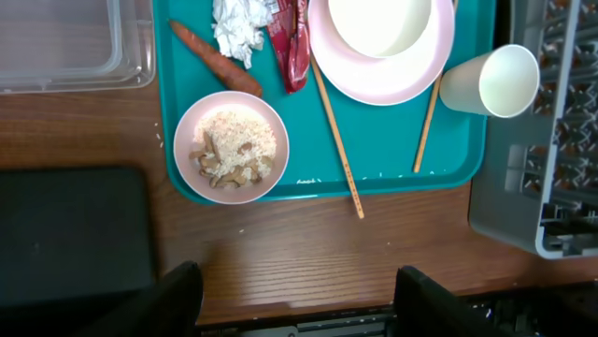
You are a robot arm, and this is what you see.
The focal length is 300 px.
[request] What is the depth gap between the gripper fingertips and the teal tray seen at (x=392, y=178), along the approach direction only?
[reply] Still 29.4 cm.
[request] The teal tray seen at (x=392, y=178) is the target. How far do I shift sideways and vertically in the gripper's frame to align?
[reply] It's 12.6 cm right and 11.9 cm down.
